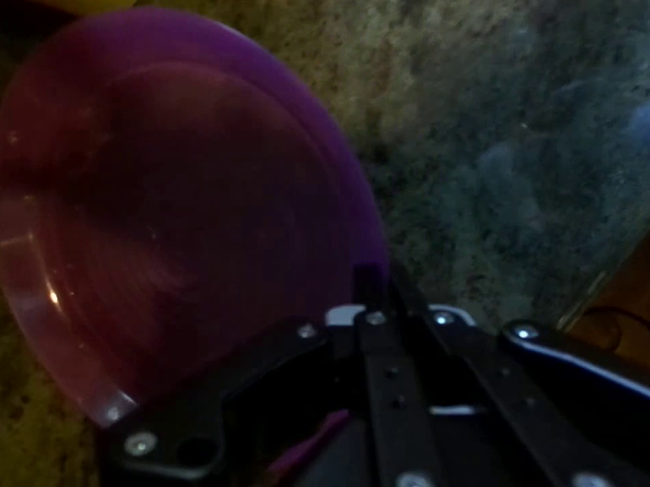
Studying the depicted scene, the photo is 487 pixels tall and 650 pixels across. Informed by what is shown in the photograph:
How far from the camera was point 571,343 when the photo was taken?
119mm

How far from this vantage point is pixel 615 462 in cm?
7.6

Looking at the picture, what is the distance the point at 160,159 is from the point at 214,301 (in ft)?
0.202

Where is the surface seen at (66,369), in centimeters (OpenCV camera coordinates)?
(-11.7, 5.7, 21.8)

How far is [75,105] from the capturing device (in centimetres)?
18.8

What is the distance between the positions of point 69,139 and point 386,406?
0.173 m

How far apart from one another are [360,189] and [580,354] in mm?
76

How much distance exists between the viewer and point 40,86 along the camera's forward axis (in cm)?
18.3

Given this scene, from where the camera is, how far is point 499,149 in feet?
0.820

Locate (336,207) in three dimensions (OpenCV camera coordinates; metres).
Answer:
(0.004, -0.012, 0.172)

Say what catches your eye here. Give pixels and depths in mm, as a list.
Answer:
- purple plate [176, 203]: 197 mm

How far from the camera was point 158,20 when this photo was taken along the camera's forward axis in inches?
6.33

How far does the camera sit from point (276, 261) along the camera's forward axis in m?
0.190

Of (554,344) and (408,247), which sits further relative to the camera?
(408,247)

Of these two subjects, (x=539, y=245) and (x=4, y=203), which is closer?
(x=4, y=203)

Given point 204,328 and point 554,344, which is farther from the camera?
point 204,328

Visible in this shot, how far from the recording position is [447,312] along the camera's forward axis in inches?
5.22

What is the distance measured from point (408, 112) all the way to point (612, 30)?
3.82 inches
